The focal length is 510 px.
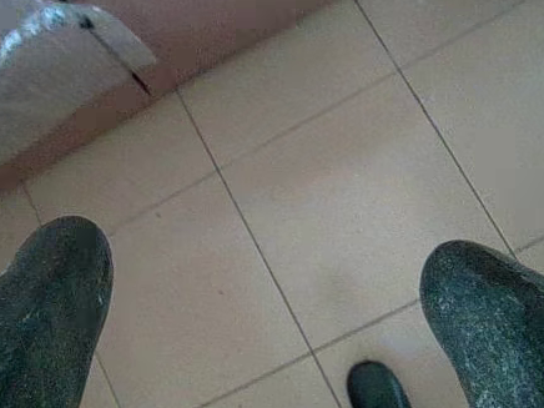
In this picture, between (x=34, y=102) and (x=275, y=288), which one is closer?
(x=34, y=102)

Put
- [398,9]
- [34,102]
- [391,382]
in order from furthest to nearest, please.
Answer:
[398,9]
[391,382]
[34,102]

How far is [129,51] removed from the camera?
0.587 metres

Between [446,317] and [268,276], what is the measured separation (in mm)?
631

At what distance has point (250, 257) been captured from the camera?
72.5 centimetres

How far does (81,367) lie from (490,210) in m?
0.700

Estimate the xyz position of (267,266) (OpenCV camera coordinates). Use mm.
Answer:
(-7, 91, 724)

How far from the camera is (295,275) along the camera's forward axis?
2.356ft

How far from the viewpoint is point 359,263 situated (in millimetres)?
708

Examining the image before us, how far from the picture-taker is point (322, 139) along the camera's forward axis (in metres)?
0.744

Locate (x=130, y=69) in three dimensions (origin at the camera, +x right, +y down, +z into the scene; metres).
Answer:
(-0.178, -0.169, 0.626)

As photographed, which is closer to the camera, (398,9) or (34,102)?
(34,102)

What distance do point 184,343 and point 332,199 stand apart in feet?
1.003

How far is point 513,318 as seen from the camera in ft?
0.241

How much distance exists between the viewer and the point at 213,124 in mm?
767

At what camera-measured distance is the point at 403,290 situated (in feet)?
2.261

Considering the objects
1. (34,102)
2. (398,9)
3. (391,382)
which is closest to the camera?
(34,102)

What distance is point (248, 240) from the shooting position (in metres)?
0.729

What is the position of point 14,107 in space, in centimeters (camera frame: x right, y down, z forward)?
(-29.1, -10.9, 55.1)

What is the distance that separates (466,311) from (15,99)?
0.568m

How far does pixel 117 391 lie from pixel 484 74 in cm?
71.0

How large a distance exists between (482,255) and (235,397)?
2.228 feet
